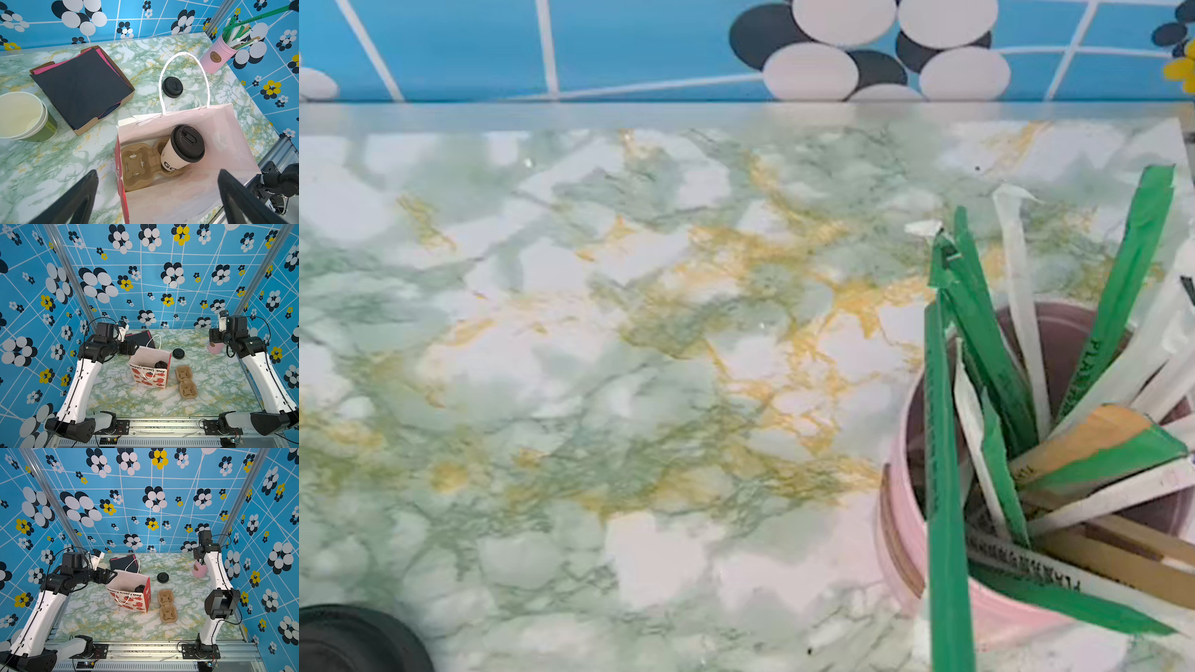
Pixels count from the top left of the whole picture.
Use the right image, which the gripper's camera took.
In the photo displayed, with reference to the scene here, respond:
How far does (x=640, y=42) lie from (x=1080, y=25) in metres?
0.259

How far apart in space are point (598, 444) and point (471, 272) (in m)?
0.121

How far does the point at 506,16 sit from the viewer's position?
0.520 meters

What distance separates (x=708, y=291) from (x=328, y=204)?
8.37 inches

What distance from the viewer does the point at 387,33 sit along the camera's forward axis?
532 mm

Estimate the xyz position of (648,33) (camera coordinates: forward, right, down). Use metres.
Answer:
(0.533, -0.050, -0.162)

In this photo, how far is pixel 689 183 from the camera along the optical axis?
56.4 centimetres

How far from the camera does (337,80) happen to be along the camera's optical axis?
56.8 cm

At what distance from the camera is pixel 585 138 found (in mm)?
579

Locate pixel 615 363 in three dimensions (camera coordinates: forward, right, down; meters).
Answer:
(0.511, -0.064, 0.012)

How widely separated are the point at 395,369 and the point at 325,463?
0.169ft

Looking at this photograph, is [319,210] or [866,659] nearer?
[866,659]

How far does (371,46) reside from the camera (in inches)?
21.28

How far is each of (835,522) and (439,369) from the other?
21.7cm

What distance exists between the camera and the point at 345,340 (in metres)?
0.518

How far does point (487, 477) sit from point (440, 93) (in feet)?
0.741

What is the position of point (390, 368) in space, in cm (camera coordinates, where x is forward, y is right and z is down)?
(51.1, -17.3, 1.3)

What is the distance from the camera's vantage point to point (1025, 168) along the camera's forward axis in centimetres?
56.5

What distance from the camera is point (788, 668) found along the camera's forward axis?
1.438ft
